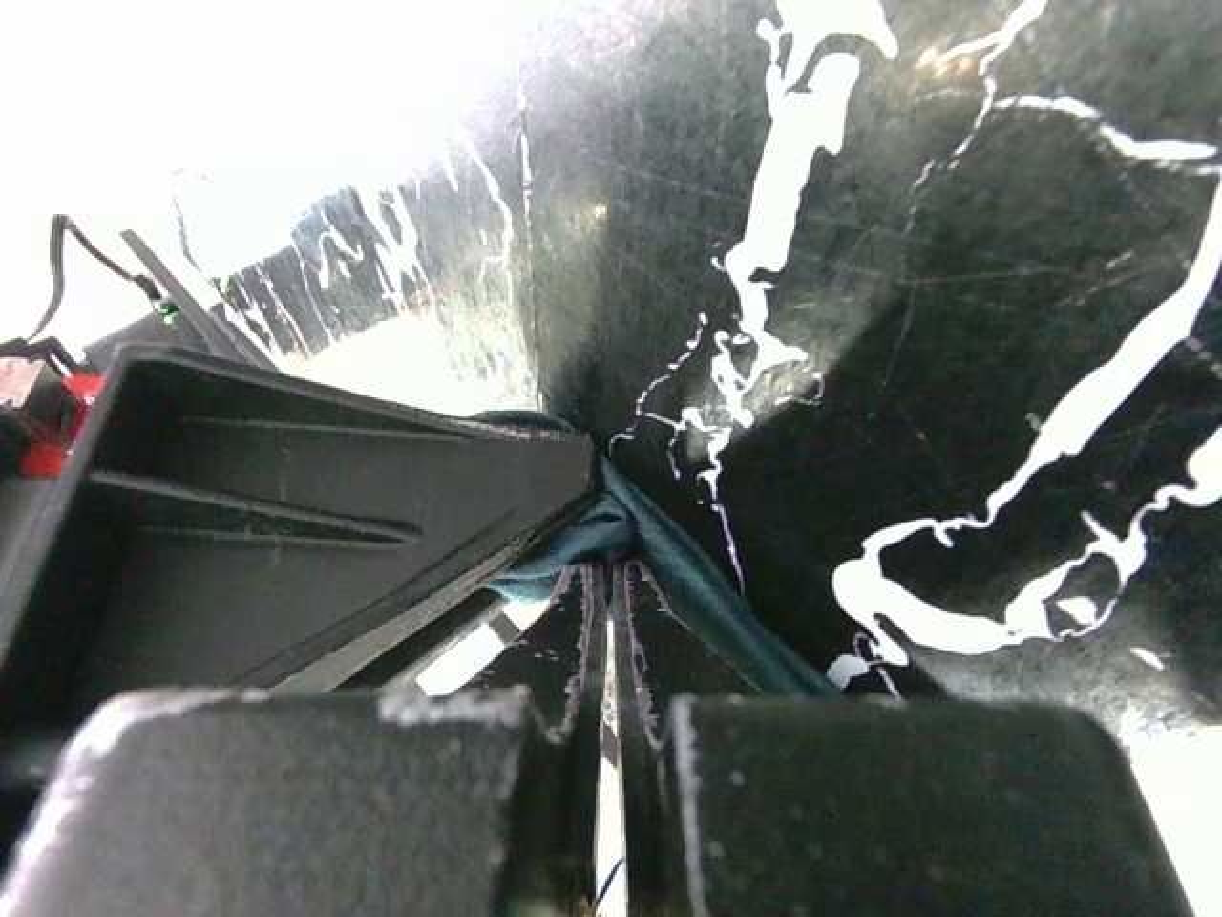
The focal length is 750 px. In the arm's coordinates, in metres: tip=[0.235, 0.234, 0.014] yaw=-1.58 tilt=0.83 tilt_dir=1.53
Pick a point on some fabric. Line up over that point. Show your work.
Fabric: at (625, 524)
Where the gripper would land: (639, 541)
Offset right in the picture: about 0.004 m
Offset up in the picture: about 0.016 m
Picture right, in the arm's axes = (cos(yaw), sin(yaw)) = (cos(-1.58), sin(-1.58)) = (-0.009, -1.000)
Picture up, in the arm's axes = (-sin(yaw), cos(yaw)) = (1.000, -0.009)
Move = offset right * picture right + offset up * picture up = 0.004 * (-0.009, -1.000) + 0.016 * (1.000, -0.009) = (0.016, -0.004) m
Target = tip + move = (0.235, 0.234) + (0.016, -0.004) = (0.251, 0.230) m
Length of the move = sqrt(0.016^2 + (-0.004)^2) = 0.016 m
Lined up before moving (within 0.02 m)? 0.016 < 0.02, so yes
